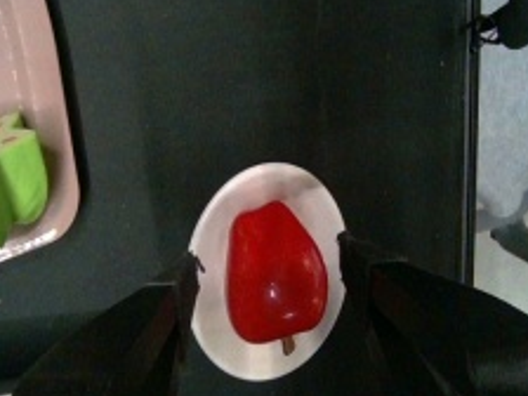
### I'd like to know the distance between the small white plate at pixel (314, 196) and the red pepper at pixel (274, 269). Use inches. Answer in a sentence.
The actual distance between the small white plate at pixel (314, 196) and the red pepper at pixel (274, 269) is close to 2 in.

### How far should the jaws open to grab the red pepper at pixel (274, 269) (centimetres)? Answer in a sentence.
The real-world width of the red pepper at pixel (274, 269) is close to 5 cm.

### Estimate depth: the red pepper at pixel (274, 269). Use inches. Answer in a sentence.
The red pepper at pixel (274, 269) has a depth from the camera of 7 in.

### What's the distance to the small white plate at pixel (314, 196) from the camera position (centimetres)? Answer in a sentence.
Seen from the camera, the small white plate at pixel (314, 196) lies at a depth of 21 cm.

